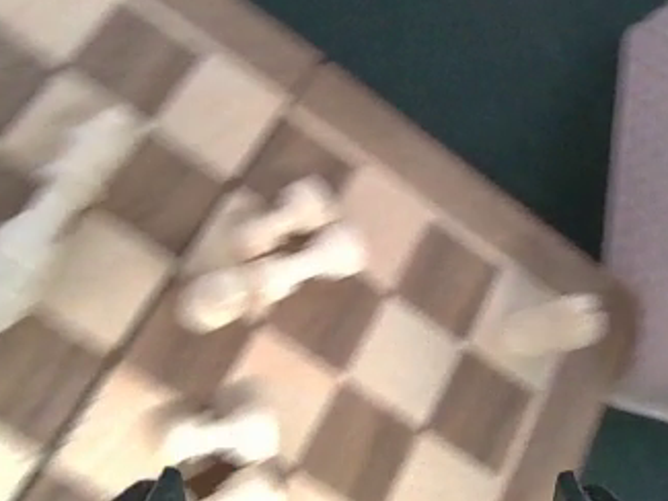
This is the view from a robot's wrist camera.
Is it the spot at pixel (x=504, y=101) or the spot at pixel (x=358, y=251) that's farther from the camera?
The spot at pixel (x=504, y=101)
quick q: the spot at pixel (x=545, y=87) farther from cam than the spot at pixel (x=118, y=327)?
Yes
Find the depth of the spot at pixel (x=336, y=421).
0.236 m
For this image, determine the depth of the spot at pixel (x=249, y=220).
0.241 m
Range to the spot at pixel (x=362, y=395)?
0.241 m
